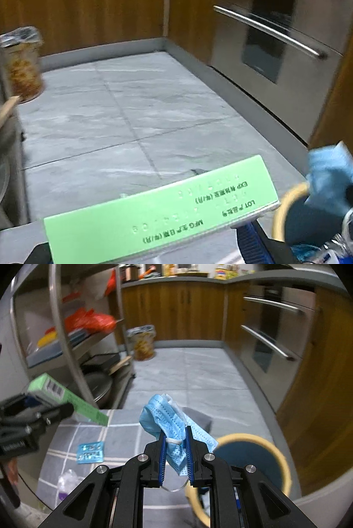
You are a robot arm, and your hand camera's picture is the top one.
Q1. the long green box located at (x=160, y=216), width
Answer in inches. Reply in plain English.
A1. I'd estimate 0.7 inches.

Q2. Which is closer: the oven located at (x=281, y=15), the long green box located at (x=160, y=216)? Reply in plain English.
A2. The long green box is nearer the lens.

Q3. The mask located at (x=330, y=178) — depth, in inches? Reply in plain English.
A3. Its depth is about 6.2 inches.

